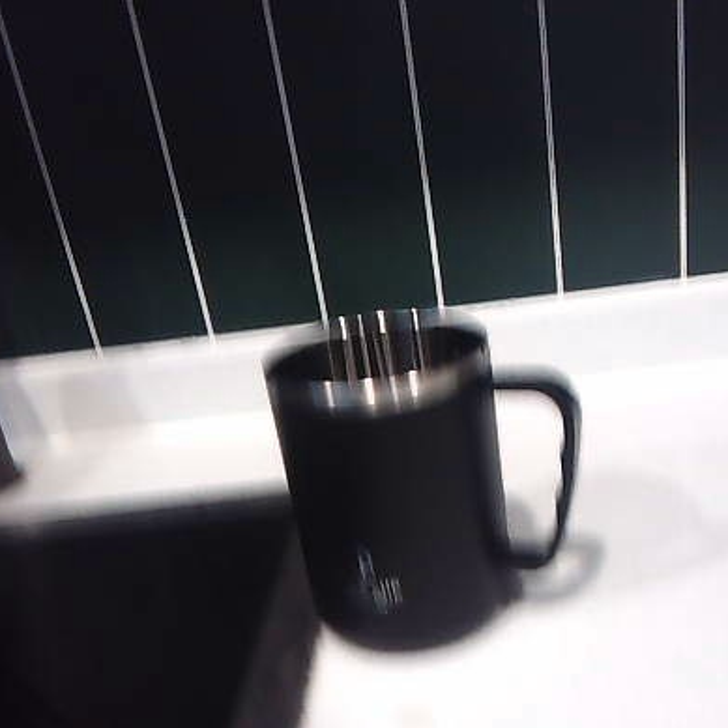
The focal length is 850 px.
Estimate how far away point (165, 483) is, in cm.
50.2
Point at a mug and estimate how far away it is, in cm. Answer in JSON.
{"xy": [384, 401], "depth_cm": 28.7}
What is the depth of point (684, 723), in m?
0.277
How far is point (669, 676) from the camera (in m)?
0.298
